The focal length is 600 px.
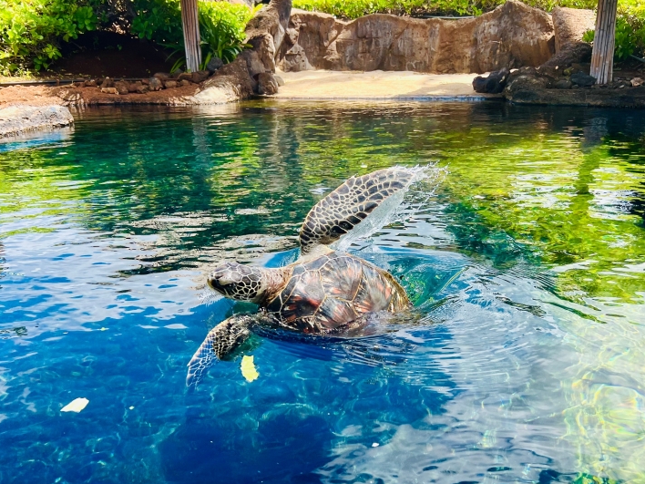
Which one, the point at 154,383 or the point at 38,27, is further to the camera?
the point at 38,27

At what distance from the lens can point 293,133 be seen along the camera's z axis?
11271mm

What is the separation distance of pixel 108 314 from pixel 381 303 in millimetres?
1821

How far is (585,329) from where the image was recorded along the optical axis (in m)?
3.58

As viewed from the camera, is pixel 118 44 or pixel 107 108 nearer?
pixel 107 108

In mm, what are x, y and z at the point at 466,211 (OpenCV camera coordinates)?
(1472, -305, 6082)

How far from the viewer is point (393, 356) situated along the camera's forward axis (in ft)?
11.2

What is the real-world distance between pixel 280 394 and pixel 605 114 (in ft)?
39.0

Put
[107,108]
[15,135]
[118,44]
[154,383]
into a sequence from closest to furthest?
[154,383] < [15,135] < [107,108] < [118,44]

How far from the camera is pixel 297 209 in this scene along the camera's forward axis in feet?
20.6

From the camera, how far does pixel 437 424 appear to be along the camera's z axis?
110 inches

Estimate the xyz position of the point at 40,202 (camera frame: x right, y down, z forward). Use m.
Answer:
(-3.21, -0.44, 6.79)

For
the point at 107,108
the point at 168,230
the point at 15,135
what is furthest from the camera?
the point at 107,108

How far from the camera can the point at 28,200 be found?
689cm

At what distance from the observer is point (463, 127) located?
1138 centimetres

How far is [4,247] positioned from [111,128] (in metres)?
7.70

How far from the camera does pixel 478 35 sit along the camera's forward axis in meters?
19.2

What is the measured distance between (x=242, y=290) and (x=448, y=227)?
2.62 metres

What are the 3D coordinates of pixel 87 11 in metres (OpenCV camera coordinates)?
(-7.16, -7.00, 18.33)

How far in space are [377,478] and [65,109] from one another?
503 inches

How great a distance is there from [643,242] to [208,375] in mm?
3796

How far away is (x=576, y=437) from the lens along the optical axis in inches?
104

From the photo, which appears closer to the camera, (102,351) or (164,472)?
(164,472)
